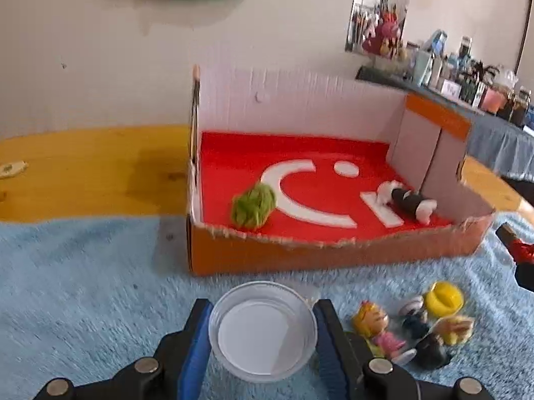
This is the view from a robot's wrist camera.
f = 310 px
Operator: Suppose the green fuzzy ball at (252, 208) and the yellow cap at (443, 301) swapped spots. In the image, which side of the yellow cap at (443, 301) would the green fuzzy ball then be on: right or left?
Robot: right
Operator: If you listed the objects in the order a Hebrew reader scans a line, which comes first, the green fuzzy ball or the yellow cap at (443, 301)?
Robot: the yellow cap
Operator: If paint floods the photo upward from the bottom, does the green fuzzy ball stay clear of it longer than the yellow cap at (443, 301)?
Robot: yes
